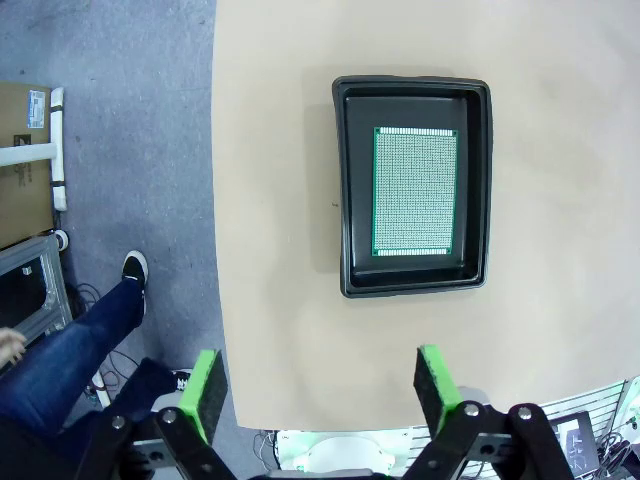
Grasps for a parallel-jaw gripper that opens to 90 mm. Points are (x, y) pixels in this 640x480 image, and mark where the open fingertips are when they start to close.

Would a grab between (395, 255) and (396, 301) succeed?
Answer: Yes

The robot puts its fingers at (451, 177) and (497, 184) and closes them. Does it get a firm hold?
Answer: Yes

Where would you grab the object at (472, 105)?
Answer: [[325, 170], [360, 173]]

